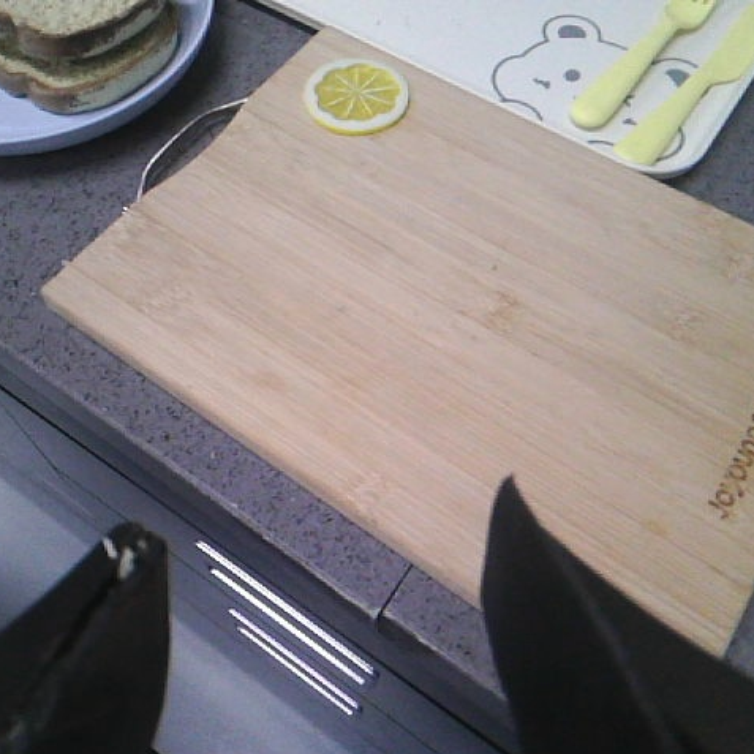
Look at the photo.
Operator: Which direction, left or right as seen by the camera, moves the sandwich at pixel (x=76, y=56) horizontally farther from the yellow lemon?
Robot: left
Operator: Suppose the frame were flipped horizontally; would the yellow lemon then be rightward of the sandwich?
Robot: no
